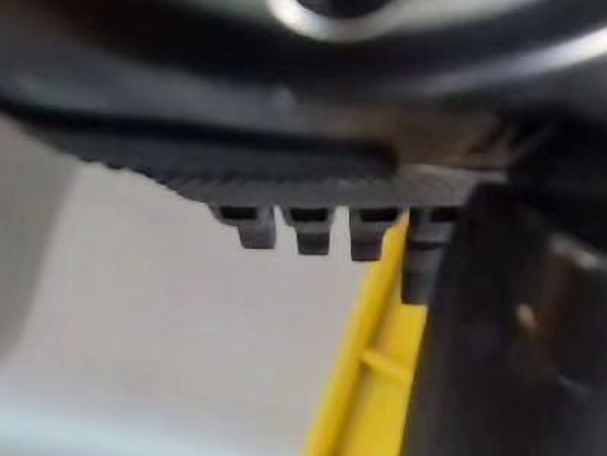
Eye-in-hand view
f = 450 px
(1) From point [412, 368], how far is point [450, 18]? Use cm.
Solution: 12.0 centimeters
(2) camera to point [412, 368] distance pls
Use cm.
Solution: 14.4 centimeters
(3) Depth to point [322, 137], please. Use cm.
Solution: 5.6 centimeters
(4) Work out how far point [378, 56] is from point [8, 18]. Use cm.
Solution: 3.6 centimeters
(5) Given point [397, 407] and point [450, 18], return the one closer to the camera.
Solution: point [450, 18]
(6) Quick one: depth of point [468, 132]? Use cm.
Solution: 5.4 centimeters
